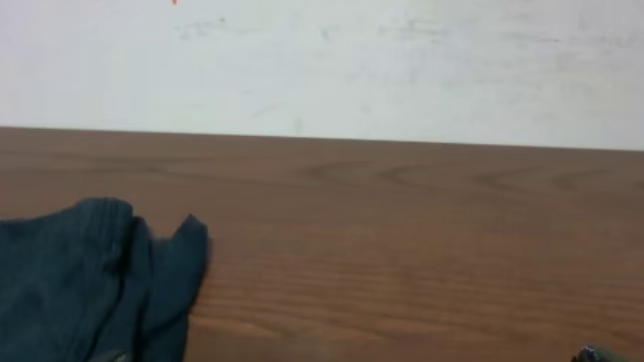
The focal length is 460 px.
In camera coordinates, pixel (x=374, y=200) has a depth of 47.8 centimeters.
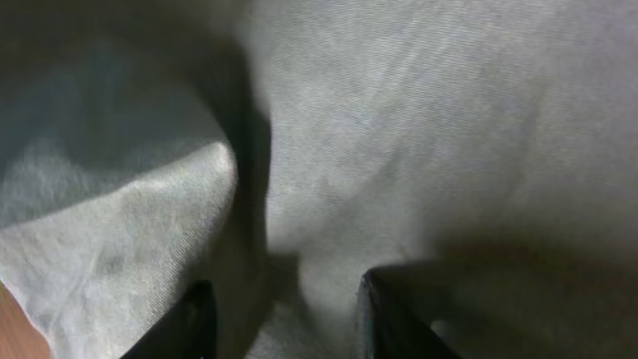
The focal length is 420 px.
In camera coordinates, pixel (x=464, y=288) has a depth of 8.9 centimeters.
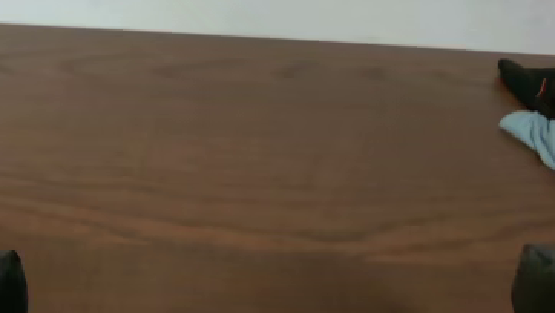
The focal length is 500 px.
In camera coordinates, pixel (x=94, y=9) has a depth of 58.3 centimeters.
